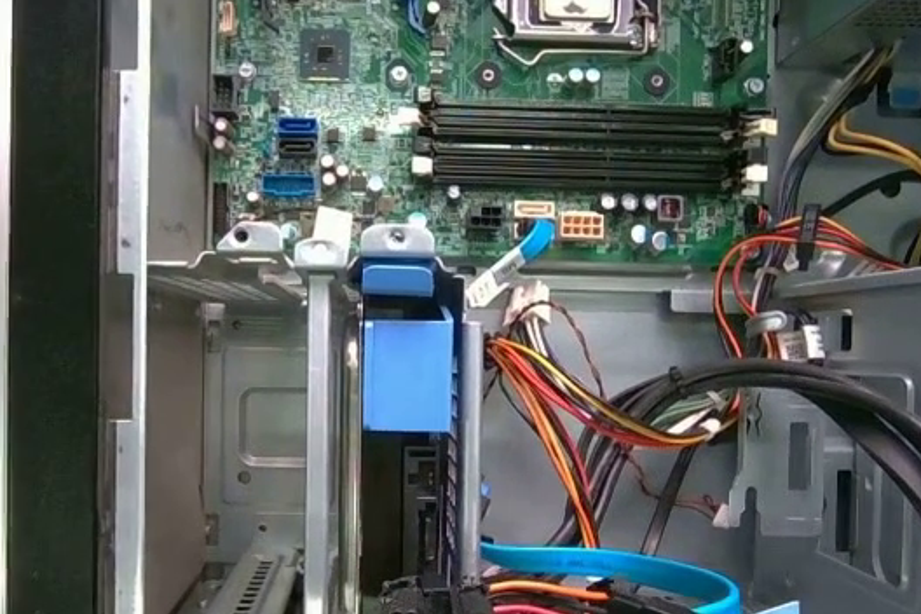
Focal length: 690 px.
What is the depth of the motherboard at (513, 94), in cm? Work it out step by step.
Real size ≈ 24.9 cm
Opposite edges: (214, 91), (767, 97)
Size in pixels = √((767 − 214)² + (97 − 91)²) = 553 px
Depth = focal length × real size / size in pixels = 690 × 24.9 / 553 = 31.1 cm
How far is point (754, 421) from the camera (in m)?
0.27
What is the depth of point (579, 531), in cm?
26.2
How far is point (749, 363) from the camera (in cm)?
25.3
